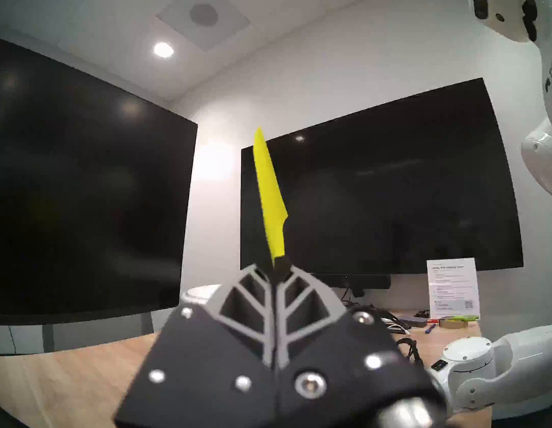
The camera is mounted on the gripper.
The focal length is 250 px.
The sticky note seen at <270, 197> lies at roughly 0.14 meters from the camera.
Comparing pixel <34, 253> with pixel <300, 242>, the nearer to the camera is pixel <34, 253>.
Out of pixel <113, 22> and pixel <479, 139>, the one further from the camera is pixel <113, 22>.
